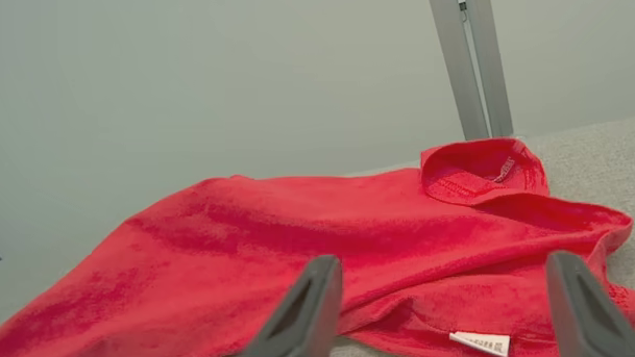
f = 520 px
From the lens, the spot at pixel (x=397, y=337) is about 0.258 m away.
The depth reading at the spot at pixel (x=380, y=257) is 0.306 m.
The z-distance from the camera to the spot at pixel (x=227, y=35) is 0.785 m.
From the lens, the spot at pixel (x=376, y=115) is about 0.780 m away.
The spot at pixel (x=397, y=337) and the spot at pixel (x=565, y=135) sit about 0.267 m from each other.
